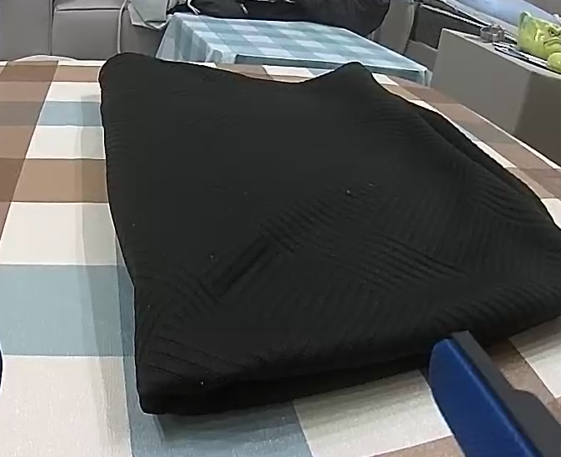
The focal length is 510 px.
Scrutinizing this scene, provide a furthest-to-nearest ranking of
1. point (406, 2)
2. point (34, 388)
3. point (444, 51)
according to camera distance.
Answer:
point (406, 2), point (444, 51), point (34, 388)

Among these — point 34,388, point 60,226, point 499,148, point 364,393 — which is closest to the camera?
point 34,388

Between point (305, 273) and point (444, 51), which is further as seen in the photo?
point (444, 51)

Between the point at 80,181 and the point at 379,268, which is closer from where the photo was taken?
the point at 379,268

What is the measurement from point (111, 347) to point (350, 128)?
0.28 m

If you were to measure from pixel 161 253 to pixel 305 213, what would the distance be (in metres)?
0.09

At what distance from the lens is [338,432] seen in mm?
207

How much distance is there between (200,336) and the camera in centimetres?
20.5

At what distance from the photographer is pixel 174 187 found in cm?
29.9

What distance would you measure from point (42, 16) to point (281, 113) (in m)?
1.54

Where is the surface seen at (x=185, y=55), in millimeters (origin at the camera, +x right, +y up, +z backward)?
(-283, 525, -1466)

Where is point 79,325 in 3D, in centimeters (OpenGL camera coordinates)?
(-9.5, -4.8, -22.8)

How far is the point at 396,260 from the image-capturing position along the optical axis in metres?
0.27

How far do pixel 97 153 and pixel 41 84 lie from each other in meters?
0.18

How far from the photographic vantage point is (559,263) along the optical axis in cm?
28.9

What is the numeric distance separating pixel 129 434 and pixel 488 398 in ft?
0.47

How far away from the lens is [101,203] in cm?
32.4

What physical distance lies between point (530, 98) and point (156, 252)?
89.2 centimetres

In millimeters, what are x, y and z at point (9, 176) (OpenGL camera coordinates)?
(-193, 35, -326)

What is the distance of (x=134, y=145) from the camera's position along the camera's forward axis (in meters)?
0.34

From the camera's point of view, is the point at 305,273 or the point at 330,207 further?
the point at 330,207

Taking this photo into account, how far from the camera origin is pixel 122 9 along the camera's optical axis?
5.420 ft

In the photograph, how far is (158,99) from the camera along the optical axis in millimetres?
408
